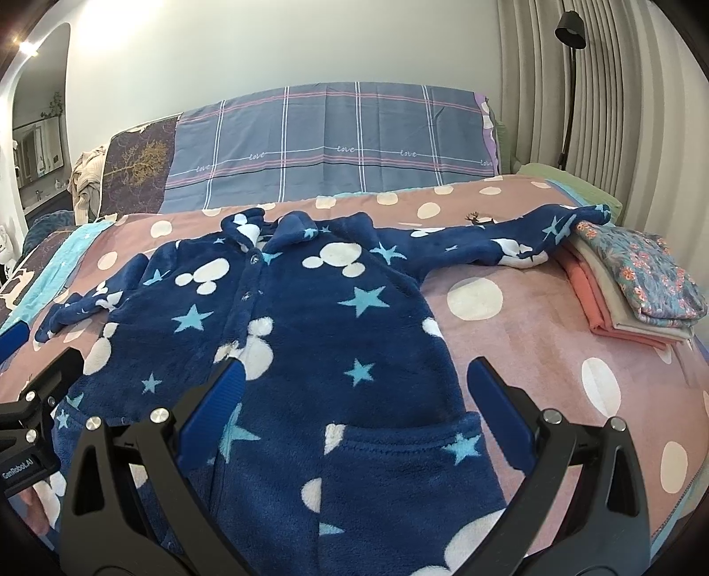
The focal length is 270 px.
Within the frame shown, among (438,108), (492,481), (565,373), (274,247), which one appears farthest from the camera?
(438,108)

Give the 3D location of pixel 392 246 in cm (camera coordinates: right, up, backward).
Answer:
(5.6, 5.3, -40.0)

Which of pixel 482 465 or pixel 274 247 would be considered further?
pixel 274 247

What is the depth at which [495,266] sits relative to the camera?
13.22 inches

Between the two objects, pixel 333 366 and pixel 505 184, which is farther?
pixel 505 184

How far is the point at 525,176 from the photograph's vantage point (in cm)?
74.2

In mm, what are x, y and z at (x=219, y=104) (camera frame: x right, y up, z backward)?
(-621, 814, -941)

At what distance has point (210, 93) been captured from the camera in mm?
947

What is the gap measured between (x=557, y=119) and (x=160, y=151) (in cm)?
185.3

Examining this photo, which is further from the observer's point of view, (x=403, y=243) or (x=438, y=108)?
(x=438, y=108)

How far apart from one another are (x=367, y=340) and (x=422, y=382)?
6.6 cm

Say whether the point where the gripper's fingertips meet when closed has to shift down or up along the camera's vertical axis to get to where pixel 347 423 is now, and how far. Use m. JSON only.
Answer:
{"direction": "down", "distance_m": 0.069}

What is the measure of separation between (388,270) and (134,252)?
2.193 feet

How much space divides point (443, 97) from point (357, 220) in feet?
3.357

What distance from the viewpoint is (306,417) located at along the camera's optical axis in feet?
0.613

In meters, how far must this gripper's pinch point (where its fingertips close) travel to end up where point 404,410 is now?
0.091

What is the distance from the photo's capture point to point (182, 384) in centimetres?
20.2

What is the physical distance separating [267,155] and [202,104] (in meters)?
0.541

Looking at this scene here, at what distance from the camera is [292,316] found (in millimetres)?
283

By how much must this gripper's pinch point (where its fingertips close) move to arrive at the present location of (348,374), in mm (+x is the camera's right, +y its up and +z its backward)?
(-7, -42, -92)

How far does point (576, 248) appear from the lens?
0.295m

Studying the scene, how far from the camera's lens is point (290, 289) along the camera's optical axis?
327 mm

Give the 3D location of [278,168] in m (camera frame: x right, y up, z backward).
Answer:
(-0.294, 0.434, -0.949)

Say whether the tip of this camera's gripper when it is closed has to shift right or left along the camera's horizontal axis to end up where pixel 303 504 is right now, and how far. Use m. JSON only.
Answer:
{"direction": "left", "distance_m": 0.034}

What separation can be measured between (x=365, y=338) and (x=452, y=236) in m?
0.235

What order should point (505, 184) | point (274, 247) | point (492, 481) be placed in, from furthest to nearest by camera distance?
point (505, 184)
point (274, 247)
point (492, 481)

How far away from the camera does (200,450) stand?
0.214 ft
